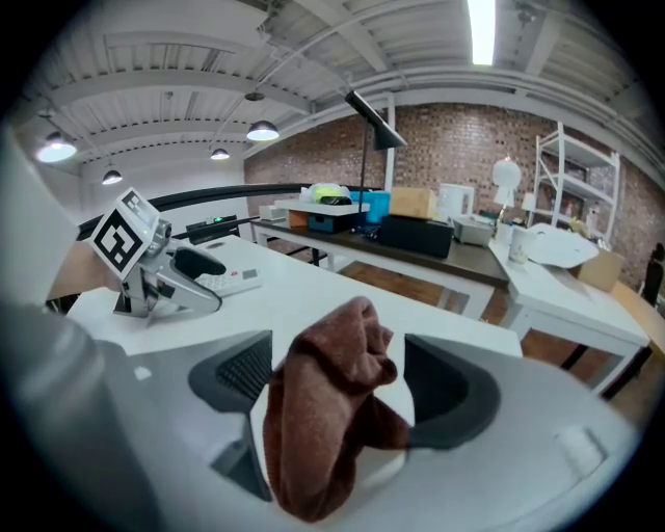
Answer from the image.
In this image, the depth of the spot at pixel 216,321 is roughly 16.1 cm.
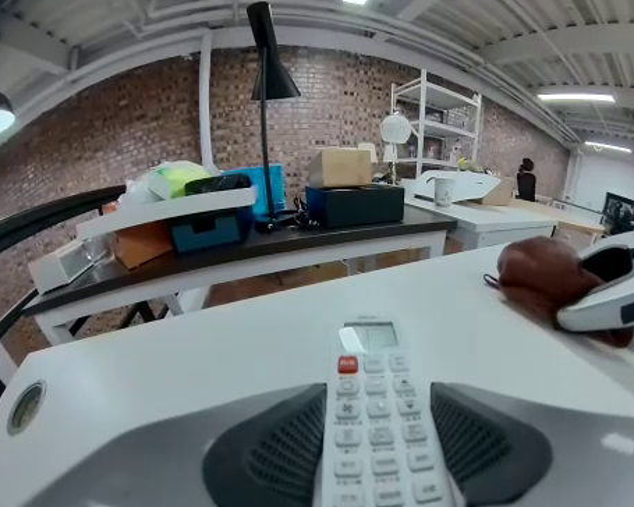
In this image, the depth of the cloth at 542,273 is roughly 11.8 cm.
